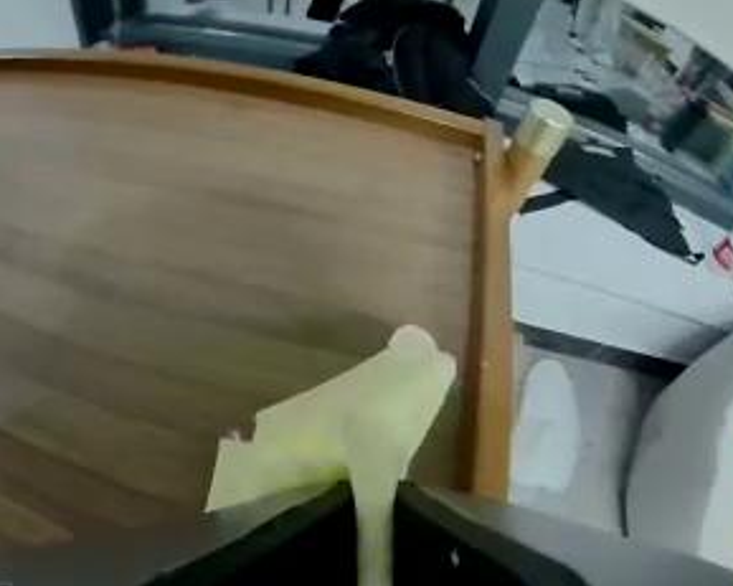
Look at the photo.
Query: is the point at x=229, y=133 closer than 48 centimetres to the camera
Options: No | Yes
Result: Yes
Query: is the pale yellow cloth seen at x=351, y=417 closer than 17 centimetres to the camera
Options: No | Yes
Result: Yes
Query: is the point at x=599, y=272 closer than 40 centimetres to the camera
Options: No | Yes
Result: No
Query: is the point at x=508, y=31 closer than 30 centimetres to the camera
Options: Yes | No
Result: No
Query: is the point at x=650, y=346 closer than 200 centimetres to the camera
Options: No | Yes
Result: Yes
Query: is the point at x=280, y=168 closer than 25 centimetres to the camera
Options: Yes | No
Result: Yes
